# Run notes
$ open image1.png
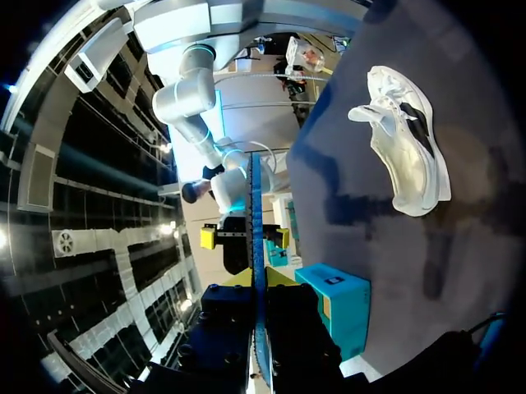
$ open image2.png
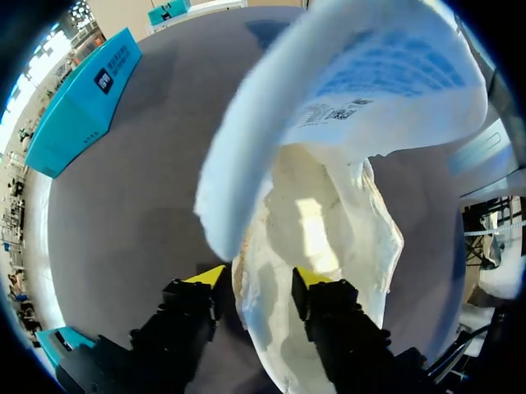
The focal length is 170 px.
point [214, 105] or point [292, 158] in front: point [292, 158]
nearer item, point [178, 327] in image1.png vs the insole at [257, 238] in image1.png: insole at [257, 238] in image1.png
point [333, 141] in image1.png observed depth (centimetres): 52
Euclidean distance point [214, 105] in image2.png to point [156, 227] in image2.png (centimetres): 18
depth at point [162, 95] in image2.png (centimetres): 23
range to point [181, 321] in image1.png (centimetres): 532
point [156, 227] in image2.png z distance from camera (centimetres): 18
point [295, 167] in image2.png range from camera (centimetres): 18
